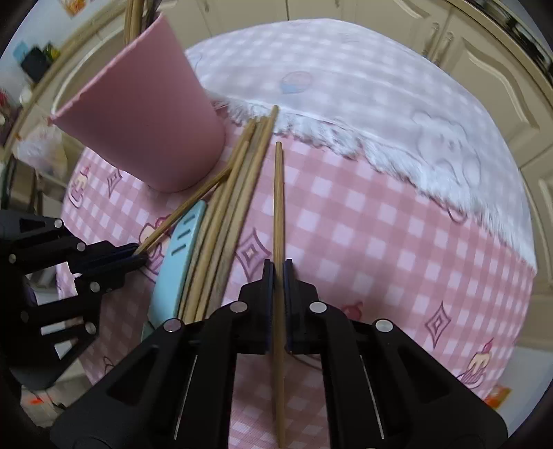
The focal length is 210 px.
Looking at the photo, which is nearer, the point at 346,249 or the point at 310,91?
the point at 346,249

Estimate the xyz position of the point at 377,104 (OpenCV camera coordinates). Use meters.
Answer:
(0.083, -0.091, 0.149)

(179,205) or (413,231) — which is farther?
(179,205)

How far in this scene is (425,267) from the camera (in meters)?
0.118

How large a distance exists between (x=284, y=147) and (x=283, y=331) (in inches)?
4.92

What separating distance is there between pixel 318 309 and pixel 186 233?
0.100 meters

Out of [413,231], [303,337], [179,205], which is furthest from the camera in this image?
[179,205]

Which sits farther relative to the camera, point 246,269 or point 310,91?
point 310,91

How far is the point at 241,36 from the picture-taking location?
0.646 feet

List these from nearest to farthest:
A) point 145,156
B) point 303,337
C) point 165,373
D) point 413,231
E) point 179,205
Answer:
1. point 165,373
2. point 303,337
3. point 145,156
4. point 413,231
5. point 179,205

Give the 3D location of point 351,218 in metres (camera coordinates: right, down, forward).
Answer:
(0.047, 0.004, 0.132)

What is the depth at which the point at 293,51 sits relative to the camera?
6.95 inches

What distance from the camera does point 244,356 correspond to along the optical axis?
4.63 inches

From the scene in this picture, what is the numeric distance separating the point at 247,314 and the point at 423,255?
0.121m

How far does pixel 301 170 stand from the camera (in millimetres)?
144

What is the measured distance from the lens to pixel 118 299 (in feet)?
0.442

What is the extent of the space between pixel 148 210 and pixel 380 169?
0.181 metres

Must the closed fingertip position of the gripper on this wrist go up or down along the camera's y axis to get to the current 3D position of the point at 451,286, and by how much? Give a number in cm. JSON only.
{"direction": "down", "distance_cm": 1.8}

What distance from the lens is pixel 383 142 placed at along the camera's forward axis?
0.455ft

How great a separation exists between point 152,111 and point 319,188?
0.110 metres

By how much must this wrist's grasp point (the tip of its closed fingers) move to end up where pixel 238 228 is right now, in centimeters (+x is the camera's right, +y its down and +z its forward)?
(-2.7, -2.6, 0.7)

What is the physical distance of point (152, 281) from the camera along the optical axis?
136 mm

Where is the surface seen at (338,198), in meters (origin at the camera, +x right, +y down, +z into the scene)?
(0.039, -0.010, 0.137)

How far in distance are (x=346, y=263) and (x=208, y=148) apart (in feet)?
0.391

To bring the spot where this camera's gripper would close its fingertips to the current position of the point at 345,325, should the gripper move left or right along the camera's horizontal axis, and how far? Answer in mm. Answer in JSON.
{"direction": "right", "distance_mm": 24}

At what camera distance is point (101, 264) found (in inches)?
4.22

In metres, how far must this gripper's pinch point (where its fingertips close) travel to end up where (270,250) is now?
0.014
